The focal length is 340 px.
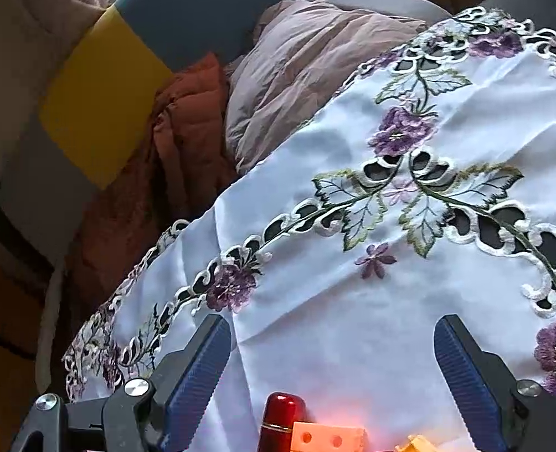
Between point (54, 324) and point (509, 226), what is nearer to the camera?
point (509, 226)

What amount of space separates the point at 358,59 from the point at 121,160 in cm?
70.2

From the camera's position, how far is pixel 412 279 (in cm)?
21.0

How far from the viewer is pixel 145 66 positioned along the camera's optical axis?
0.763 meters

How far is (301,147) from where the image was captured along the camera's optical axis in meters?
0.364

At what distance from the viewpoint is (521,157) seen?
194 mm

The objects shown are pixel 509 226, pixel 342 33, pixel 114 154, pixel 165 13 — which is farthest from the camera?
pixel 114 154

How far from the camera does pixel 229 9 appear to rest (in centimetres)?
73.0

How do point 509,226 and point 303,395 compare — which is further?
point 303,395

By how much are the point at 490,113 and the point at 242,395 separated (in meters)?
0.305

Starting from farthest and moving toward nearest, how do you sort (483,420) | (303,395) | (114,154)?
1. (114,154)
2. (303,395)
3. (483,420)

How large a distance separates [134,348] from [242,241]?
19.7 centimetres

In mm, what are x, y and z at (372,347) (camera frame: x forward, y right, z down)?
(203, 59, 79)

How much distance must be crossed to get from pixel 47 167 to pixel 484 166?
1072 millimetres

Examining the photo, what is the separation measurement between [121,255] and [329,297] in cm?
55.2

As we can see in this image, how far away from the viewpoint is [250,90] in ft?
1.803

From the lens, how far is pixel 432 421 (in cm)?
15.3

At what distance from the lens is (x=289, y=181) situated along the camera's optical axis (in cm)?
34.9

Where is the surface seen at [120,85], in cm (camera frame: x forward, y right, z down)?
(77.5, -42.7, -36.1)

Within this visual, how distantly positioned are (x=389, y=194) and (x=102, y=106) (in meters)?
0.834

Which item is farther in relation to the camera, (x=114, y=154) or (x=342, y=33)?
(x=114, y=154)

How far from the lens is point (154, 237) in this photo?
2.091 ft

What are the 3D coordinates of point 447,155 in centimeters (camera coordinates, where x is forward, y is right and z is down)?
(24.0, 13.2, -5.6)
